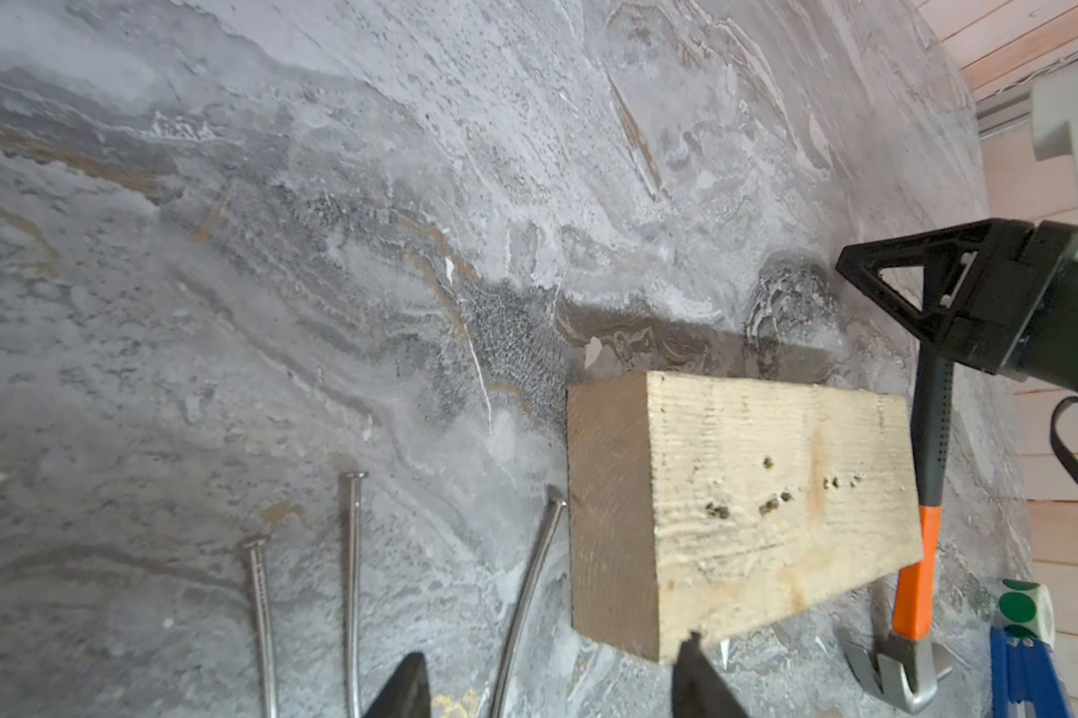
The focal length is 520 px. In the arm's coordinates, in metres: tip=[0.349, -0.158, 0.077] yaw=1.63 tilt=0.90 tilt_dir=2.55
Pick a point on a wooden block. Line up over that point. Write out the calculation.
Wooden block: pixel (742, 486)
Spot straight below the gripper: (419, 608)
Error right in the image ~ 0.095 m
Error up in the image ~ 0.029 m
Image right, in the arm's axes = (cos(yaw), sin(yaw)) = (cos(1.63), sin(1.63)) = (-0.059, 0.998)
Image up, in the arm's axes = (-sin(yaw), cos(yaw)) = (-0.998, -0.059)
Move = error right * image right + error up * image up = 0.095 * (-0.059, 0.998) + 0.029 * (-0.998, -0.059) = (-0.035, 0.093) m
New position = tip + move = (0.349, -0.158) + (-0.035, 0.093) = (0.314, -0.065) m
Length of the move = sqrt((-0.035)**2 + 0.093**2) = 0.099 m
Lined up before moving (within 0.02 m)? 0.099 >= 0.02, so no
